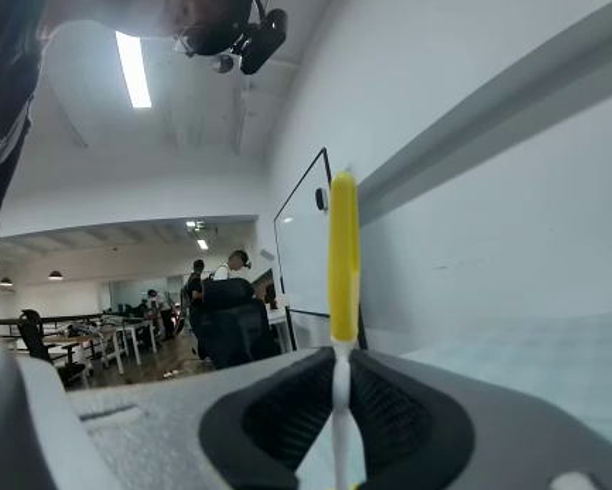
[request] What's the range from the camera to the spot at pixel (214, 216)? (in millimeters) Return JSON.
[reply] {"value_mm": 3025}
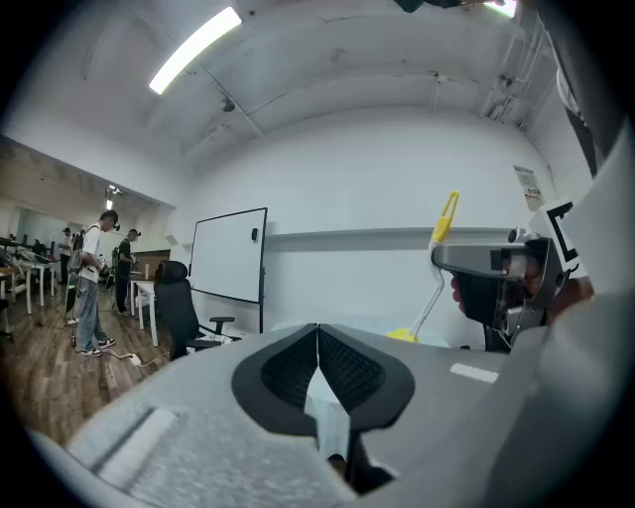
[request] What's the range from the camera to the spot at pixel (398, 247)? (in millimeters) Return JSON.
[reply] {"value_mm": 1321}
